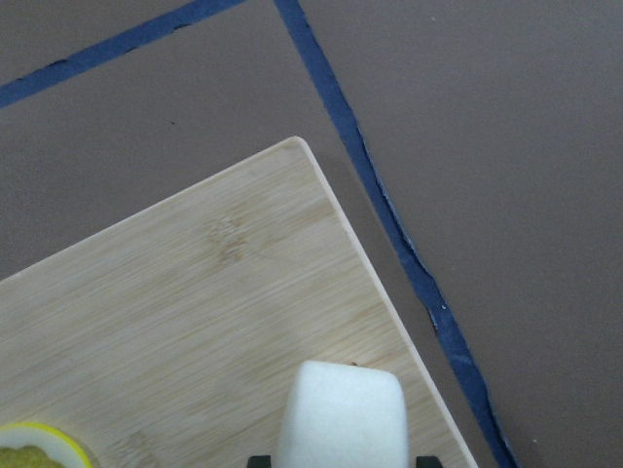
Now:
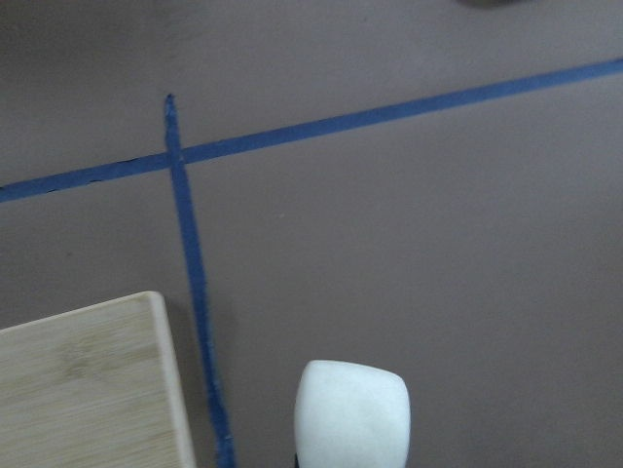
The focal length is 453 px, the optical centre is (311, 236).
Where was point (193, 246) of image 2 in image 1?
[328, 80]
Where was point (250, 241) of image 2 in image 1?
[400, 58]
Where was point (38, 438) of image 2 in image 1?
[205, 349]
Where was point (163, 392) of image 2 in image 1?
[353, 256]
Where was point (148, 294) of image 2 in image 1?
[296, 140]
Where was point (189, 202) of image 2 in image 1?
[307, 27]
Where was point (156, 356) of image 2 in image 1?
[330, 213]
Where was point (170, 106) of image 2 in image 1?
out of view
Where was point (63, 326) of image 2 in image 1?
[198, 200]
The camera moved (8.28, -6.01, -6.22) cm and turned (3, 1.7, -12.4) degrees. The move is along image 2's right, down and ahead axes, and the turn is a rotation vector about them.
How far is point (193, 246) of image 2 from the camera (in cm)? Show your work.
Match in image 1: (328, 80)
Lens distortion: small
With the camera's turn undone = (328, 80) rotated by (-3, -1.7, 12.4) degrees = (344, 112)
Disparity in x = 344 - 193 = 151 px
Pixels from centre = 344 - 311 = 33 px
Depth = (focal length * move right - pixels from centre * move ahead) / disparity = (453 * 8.28 - 33 * (-6.22)) / 151 = (3750.84 - (-205.26)) / 151 = 3956.1 / 151 = 26.2 cm
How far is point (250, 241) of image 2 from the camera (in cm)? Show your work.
Match in image 1: (400, 58)
Lens distortion: small
With the camera's turn undone = (400, 58) rotated by (-3, -1.7, 12.4) degrees = (417, 107)
Disparity in x = 417 - 250 = 167 px
Pixels from centre = 417 - 311 = 106 px
Depth = (focal length * move right - pixels from centre * move ahead) / disparity = (453 * 8.28 - 106 * (-6.22)) / 167 = (3750.84 - (-659.32)) / 167 = 4410.16 / 167 = 26.4 cm
